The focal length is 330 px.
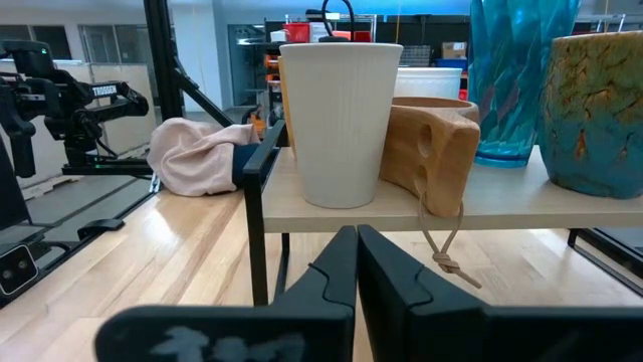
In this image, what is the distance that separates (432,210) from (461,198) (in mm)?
20

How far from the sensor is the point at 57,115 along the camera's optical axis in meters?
0.695

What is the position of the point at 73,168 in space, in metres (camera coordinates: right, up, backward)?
(-0.594, 0.037, -0.767)

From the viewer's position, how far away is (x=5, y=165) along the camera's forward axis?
224.7 centimetres

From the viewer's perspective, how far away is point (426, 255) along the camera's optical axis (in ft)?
1.436

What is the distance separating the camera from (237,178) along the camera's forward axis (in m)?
0.649

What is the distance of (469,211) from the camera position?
8.73 inches

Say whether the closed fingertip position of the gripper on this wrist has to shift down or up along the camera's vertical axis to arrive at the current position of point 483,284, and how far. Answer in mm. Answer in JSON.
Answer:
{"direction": "down", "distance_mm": 99}

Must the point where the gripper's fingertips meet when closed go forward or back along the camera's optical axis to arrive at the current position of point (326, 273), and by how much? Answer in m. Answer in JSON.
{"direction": "back", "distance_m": 0.039}

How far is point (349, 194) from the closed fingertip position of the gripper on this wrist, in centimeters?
11.5

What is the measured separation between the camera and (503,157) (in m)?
0.319

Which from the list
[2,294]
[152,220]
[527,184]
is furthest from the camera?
[152,220]

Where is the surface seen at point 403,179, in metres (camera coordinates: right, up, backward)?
(0.063, 0.004, -0.254)

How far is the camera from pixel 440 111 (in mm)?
222

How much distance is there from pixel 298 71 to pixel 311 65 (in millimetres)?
11

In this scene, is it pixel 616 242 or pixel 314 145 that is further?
pixel 616 242

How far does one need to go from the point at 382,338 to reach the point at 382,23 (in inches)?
197.94

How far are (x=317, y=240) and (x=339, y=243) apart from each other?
39.3cm

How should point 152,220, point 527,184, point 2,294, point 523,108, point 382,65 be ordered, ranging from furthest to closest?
1. point 152,220
2. point 2,294
3. point 523,108
4. point 527,184
5. point 382,65

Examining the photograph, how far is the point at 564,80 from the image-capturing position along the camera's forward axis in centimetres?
23.1

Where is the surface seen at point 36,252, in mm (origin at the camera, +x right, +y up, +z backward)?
(-351, -84, -394)

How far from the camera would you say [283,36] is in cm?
230.1

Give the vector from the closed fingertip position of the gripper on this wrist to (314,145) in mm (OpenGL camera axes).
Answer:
(-15, 44, -104)

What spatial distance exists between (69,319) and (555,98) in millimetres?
486

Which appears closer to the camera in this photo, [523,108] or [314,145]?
[314,145]

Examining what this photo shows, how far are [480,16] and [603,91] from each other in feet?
0.453

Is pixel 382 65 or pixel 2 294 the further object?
pixel 2 294
